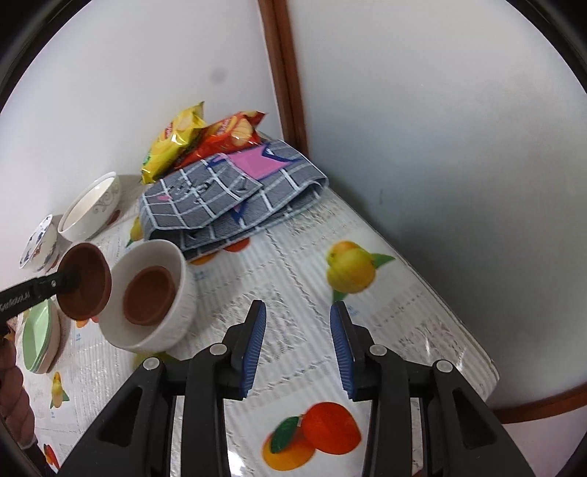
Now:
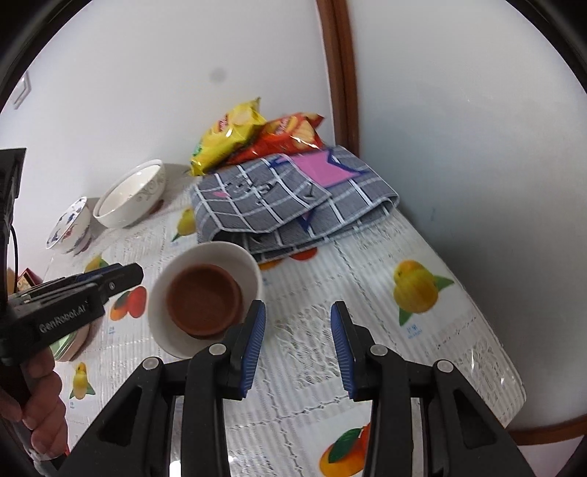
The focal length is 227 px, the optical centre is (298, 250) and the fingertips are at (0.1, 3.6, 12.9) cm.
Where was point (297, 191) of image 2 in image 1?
[231, 186]
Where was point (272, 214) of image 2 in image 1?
[207, 210]
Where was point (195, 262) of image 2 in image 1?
[133, 262]
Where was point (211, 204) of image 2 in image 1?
[152, 207]
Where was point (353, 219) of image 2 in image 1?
[281, 206]
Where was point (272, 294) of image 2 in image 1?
[208, 286]
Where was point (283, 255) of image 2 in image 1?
[217, 248]
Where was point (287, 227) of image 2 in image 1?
[220, 221]
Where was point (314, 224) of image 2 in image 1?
[245, 215]
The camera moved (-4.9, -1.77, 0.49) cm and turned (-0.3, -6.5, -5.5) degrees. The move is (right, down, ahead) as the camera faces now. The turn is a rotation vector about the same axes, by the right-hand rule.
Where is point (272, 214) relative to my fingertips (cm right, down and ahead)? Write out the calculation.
Same point in image 1: (207, 210)
Lens distortion: too large to triangulate
Depth ~ 28.4 cm
Right of the camera = (x - centre x) * depth / focal length = (272 - 298) * 28.4 / 227 = -3.3 cm
Down from the camera = (y - centre y) * depth / focal length = (214 - 250) * 28.4 / 227 = -4.5 cm
Offset = (right, down, depth) - fingertips = (-3.3, -4.5, 28.4) - (0.1, 3.6, 12.9) = (-3.4, -8.1, 15.5) cm
Would closing now pinch that exact spot? no
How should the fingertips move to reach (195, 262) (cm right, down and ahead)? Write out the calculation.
Same point in image 1: (133, 262)
Lens distortion: too large to triangulate
Depth ~ 22.4 cm
Right of the camera ~ -10.9 cm
Down from the camera ~ 1.4 cm
Offset = (right, down, depth) - fingertips = (-10.9, 1.4, 22.4) - (0.1, 3.6, 12.9) = (-11.0, -2.2, 9.5) cm
Would closing now pinch that exact spot? no
